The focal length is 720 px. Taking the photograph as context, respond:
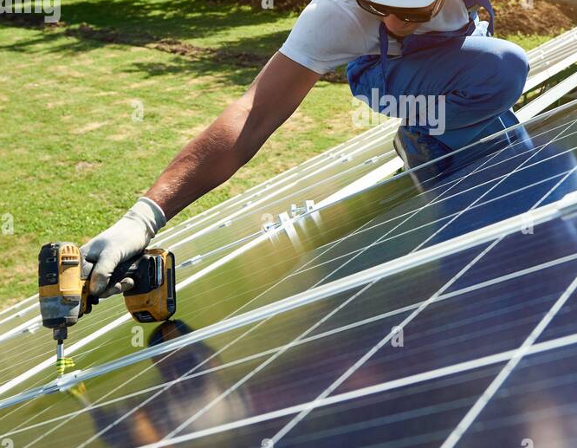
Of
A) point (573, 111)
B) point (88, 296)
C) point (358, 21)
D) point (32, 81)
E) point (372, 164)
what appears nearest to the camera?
point (88, 296)

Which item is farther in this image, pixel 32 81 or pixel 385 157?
pixel 32 81

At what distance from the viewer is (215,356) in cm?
283

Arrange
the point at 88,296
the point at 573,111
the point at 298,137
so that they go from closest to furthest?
the point at 88,296 → the point at 573,111 → the point at 298,137

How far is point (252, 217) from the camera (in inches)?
254

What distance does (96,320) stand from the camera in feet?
15.5

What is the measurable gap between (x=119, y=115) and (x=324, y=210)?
12.5 m

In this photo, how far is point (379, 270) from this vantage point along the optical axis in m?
2.96

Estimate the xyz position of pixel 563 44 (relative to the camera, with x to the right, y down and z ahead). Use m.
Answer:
(3.76, -2.45, 9.27)

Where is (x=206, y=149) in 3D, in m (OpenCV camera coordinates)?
(-0.43, -0.41, 3.98)

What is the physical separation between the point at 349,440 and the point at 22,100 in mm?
18552

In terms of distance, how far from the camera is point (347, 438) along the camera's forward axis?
5.60 feet

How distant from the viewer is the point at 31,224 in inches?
470

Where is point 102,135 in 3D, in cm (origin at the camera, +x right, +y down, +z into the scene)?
(-387, -190, 1582)

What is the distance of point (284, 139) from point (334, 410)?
43.4 ft

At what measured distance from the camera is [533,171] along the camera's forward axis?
360 centimetres

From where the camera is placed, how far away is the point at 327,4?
4.16 metres

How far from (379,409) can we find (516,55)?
3610 millimetres

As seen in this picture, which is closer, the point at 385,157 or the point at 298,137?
the point at 385,157

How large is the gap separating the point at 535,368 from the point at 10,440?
2.15 meters

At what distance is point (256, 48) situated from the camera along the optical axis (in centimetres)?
2268

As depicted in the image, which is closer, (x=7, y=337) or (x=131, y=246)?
(x=131, y=246)

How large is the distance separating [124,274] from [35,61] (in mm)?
20517
